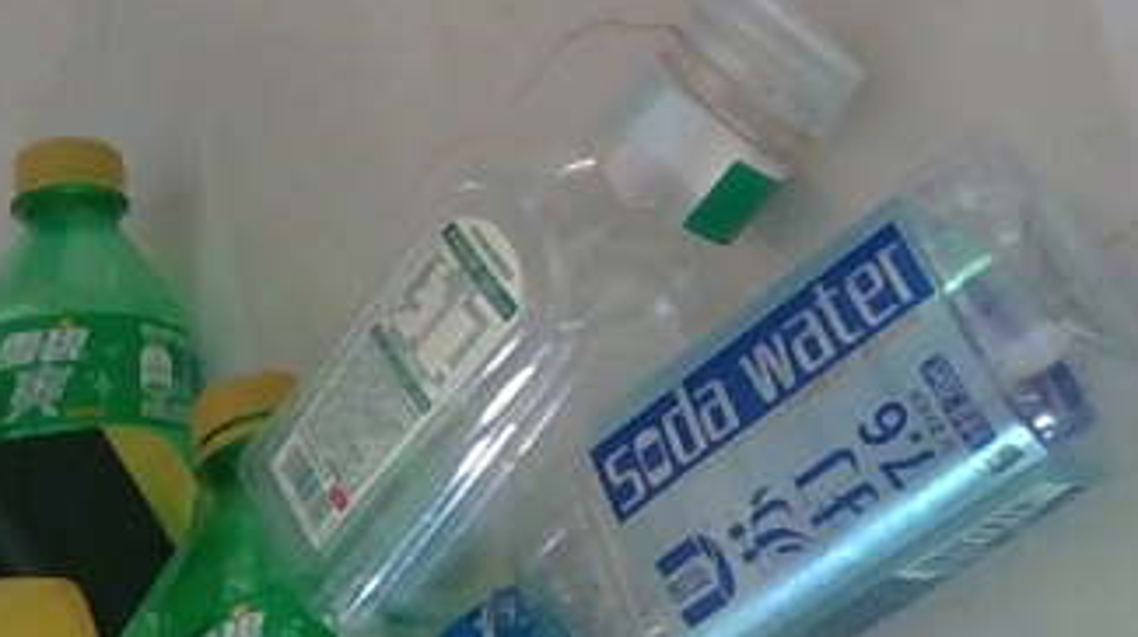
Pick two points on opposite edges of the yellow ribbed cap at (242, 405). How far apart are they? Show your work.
Physical size ≈ 2.6 cm
Endpoints: (194, 430), (294, 380)
Size in pixels = √((294 - 194)² + (430 - 380)²) = 112 px
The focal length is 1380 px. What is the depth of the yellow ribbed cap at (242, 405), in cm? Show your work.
Distance = focal length × physical size / size in pixels = 1380 × 2.6 / 112 = 32.0 cm
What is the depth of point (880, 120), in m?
0.311
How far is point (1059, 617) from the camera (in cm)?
26.2
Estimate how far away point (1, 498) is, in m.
0.301
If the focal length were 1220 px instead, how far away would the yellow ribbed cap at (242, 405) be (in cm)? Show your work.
Distance = focal length × physical size / size in pixels = 1220 × 2.6 / 112 = 28.3 cm
